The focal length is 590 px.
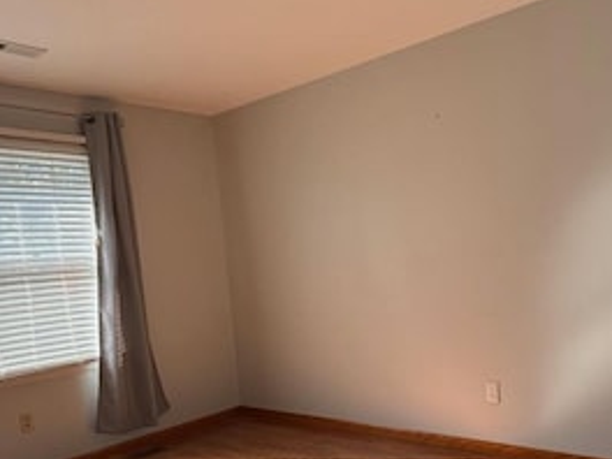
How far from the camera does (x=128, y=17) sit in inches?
116

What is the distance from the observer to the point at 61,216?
12.8 ft

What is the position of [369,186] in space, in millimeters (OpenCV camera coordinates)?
(416, -236, 3805)

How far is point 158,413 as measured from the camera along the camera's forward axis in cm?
407

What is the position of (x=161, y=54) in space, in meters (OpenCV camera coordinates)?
(-0.78, -0.92, 3.46)

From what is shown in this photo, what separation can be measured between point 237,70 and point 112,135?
37.7 inches

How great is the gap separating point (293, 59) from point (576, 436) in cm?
266

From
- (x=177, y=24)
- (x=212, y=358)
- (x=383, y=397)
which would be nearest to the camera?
(x=177, y=24)

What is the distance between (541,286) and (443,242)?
629 millimetres

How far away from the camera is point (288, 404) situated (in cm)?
436

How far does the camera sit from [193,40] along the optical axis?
3.28 m

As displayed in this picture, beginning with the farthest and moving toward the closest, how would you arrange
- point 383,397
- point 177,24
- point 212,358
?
point 212,358 > point 383,397 > point 177,24

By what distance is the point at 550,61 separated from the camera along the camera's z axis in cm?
302

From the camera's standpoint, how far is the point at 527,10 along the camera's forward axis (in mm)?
3100

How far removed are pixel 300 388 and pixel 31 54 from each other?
8.81ft

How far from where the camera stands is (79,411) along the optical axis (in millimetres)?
3787

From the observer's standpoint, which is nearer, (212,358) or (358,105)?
(358,105)

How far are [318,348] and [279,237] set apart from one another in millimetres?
875

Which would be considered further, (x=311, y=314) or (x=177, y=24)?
(x=311, y=314)

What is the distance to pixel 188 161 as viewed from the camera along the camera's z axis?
15.3 feet

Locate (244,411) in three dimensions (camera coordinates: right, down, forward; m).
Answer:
(-0.49, 1.51, 4.64)

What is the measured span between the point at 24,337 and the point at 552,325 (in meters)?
3.07

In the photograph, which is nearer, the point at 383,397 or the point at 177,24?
the point at 177,24
